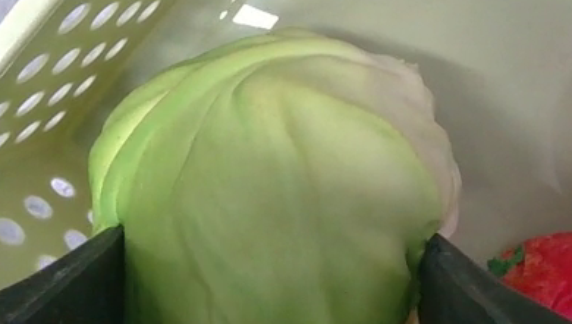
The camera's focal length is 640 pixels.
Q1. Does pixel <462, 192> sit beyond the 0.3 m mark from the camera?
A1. nope

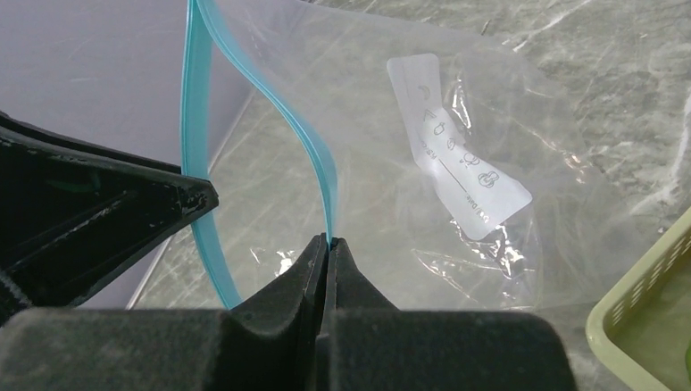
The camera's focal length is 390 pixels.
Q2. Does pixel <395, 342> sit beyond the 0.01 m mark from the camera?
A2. yep

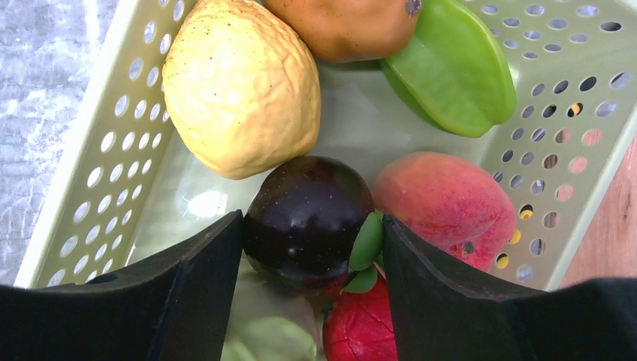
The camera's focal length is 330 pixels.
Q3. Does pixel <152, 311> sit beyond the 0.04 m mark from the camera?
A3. yep

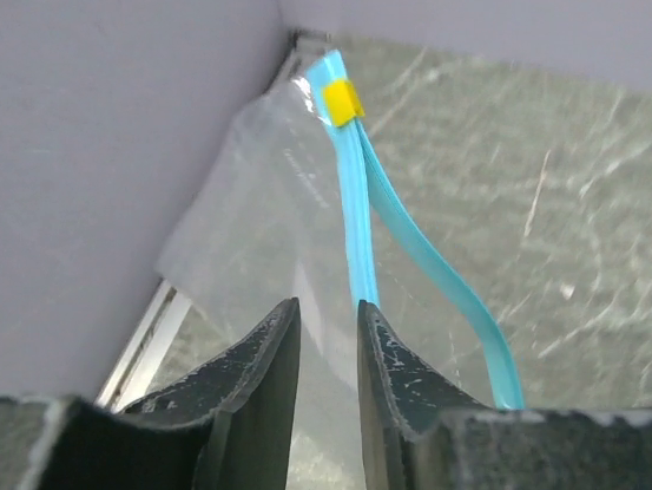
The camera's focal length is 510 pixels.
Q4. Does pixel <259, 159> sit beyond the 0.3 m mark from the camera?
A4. yep

